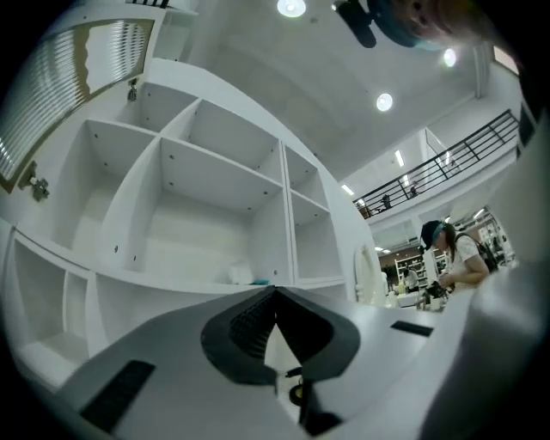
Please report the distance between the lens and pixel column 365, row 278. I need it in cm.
about 115.1 centimetres
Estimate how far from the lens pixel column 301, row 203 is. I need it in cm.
about 52.1 centimetres
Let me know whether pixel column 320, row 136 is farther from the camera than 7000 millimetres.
nope
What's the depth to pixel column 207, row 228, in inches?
about 18.1 inches
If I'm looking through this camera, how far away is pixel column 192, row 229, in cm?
about 42.2 centimetres
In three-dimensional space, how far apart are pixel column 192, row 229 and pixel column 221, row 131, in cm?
about 45.9 centimetres
